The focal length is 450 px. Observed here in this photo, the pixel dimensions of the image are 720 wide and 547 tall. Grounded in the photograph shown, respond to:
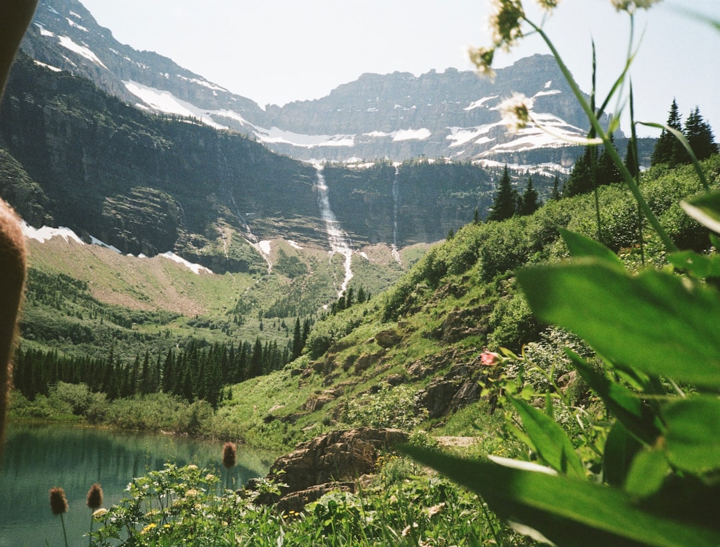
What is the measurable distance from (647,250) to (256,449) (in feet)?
106

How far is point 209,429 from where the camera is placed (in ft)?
139

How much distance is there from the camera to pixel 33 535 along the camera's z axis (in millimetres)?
18250

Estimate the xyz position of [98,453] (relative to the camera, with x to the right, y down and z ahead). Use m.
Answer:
(-20.51, 14.08, 35.00)

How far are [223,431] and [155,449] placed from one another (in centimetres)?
643

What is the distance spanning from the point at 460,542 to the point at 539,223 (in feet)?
65.7

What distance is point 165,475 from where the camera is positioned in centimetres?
507

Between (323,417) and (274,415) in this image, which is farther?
(274,415)

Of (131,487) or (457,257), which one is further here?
(457,257)

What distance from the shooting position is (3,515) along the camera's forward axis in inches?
822

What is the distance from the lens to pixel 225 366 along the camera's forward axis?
6462cm

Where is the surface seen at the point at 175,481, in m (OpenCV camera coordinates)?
(-2.12, 2.39, 5.13)

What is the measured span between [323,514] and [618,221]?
43.4 feet

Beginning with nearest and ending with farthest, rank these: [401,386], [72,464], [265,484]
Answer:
[265,484] < [401,386] < [72,464]

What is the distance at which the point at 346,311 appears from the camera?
140ft

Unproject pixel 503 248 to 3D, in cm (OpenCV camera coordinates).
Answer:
(659, -115, 2050)

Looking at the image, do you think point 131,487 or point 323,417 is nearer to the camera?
point 131,487

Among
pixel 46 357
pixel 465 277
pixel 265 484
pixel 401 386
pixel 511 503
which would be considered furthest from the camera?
pixel 46 357

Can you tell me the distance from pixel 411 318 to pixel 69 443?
3248cm

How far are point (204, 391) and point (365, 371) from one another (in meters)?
32.7

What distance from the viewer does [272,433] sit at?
34.1 metres

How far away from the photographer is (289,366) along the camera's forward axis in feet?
155

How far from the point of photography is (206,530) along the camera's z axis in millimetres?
3600
